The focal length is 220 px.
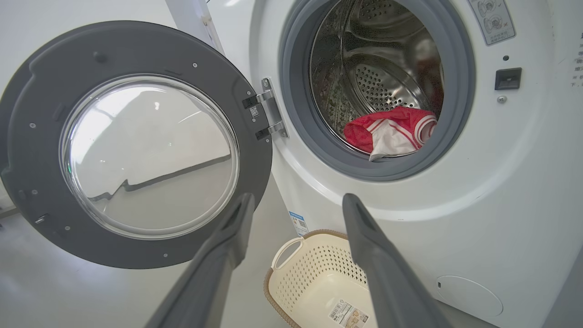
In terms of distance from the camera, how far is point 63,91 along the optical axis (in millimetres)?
308

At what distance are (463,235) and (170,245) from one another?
1.661 feet

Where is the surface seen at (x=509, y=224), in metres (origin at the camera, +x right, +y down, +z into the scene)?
(0.270, 0.077, 0.260)

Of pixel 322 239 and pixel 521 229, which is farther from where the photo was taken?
pixel 322 239

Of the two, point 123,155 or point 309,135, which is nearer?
point 123,155

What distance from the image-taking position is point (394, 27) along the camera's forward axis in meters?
0.489

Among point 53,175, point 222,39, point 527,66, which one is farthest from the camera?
point 222,39

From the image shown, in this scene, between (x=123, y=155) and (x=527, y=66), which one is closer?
(x=527, y=66)

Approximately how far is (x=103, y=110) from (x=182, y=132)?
0.389 ft

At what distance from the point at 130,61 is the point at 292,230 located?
644 mm

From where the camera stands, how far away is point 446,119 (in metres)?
0.268

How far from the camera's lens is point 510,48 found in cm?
19.9

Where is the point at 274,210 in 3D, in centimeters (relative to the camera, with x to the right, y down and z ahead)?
(-6.8, 19.9, 92.2)

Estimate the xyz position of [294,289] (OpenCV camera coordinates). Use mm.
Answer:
(8, 297, 514)

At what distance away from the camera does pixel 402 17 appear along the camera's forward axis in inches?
18.54

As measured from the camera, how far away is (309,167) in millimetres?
503

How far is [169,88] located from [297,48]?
22.6 cm

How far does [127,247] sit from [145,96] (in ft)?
0.899

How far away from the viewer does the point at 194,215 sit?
440 mm

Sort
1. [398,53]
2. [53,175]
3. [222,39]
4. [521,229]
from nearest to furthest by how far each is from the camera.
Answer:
1. [521,229]
2. [53,175]
3. [222,39]
4. [398,53]

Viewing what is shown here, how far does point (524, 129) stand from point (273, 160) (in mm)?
463

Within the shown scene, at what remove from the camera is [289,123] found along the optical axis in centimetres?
47.3

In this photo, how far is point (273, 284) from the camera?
469 millimetres
